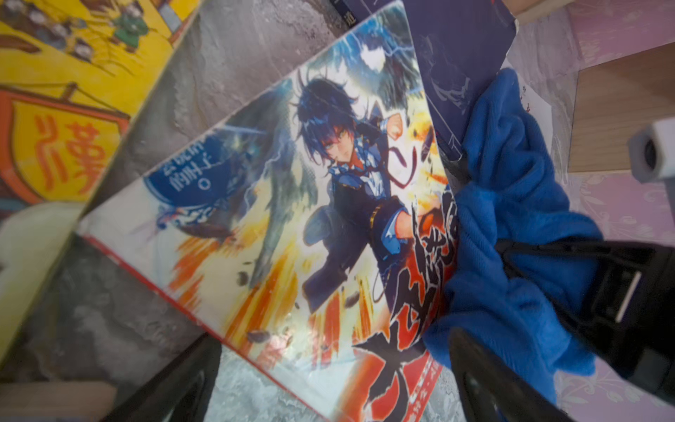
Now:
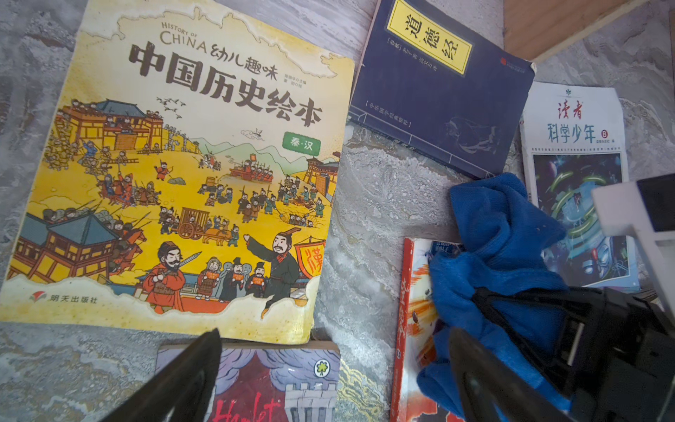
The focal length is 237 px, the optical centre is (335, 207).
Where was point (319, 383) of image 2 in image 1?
out of view
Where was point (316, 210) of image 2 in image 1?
[119, 28]
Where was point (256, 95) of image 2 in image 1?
out of view
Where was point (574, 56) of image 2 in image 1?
[529, 60]
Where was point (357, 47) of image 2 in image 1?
out of view
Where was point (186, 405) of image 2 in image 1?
on the gripper
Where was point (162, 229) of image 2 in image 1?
out of view
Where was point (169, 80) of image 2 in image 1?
out of view
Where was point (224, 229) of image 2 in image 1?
out of view
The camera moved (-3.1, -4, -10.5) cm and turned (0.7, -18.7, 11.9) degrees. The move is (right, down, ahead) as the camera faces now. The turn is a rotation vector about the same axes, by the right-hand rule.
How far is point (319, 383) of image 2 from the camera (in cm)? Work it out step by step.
Match in image 1: out of view, so can't triangulate
Estimated depth ~ 18.5 cm
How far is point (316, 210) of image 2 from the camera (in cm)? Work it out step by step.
Match in image 1: (119, 28)
Lens distortion: small, but non-square pixels can throw off triangulation
Estimated depth ~ 19.3 cm
